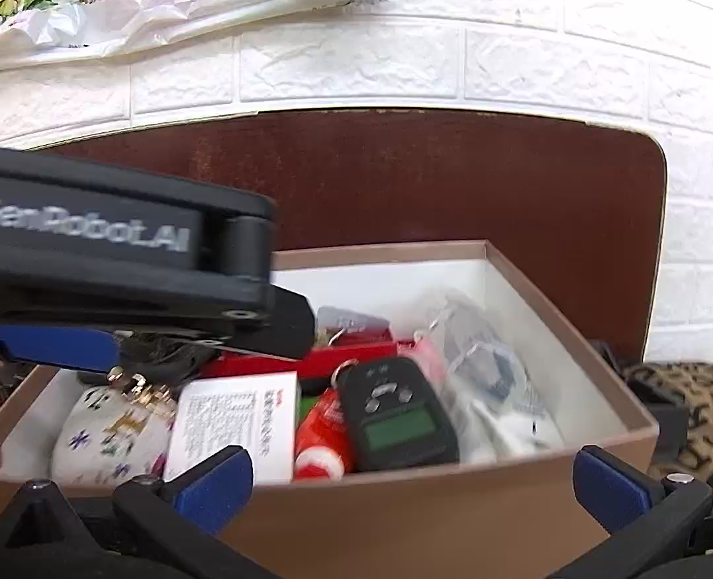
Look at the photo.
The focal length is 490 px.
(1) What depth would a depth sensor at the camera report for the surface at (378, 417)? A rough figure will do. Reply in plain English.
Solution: It's about 23 cm away.
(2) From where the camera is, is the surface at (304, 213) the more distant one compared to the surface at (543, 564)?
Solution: yes
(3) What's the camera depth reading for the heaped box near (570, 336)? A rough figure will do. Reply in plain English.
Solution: The depth is 24 cm.
